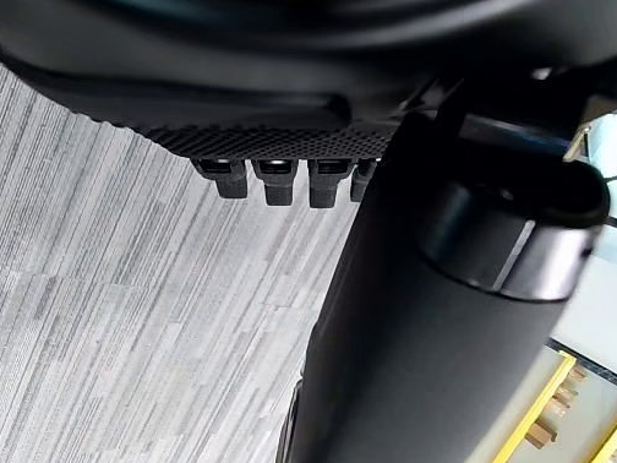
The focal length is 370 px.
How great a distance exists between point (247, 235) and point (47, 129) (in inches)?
19.25

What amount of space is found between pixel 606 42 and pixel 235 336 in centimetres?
115.7

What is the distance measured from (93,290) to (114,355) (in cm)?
19.9

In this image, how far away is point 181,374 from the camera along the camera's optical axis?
1.041 meters

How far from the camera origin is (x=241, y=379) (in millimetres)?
1261

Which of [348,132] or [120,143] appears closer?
[348,132]

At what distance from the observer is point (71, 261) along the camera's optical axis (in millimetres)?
696

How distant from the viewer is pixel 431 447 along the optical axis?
0.071 meters

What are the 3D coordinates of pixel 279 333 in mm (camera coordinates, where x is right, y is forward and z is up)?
(-98, 1283, -356)

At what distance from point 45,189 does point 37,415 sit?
530 mm

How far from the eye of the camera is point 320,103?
56mm

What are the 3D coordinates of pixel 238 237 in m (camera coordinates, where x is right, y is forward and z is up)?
(-0.177, 0.935, -0.015)

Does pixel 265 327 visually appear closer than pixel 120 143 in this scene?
No

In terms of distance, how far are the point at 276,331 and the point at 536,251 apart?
1265 millimetres

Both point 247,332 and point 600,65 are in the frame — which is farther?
point 247,332

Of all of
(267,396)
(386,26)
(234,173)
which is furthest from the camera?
(267,396)

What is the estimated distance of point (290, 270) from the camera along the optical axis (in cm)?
115.4

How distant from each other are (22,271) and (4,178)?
173 millimetres

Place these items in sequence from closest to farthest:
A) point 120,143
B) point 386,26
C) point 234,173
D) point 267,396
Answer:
point 386,26
point 234,173
point 120,143
point 267,396

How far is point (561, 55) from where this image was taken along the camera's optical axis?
1.87 inches

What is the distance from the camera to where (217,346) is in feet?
3.569

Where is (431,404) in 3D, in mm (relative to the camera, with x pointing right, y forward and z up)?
(22, 67, -31)

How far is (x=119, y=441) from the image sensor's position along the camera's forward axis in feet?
3.287
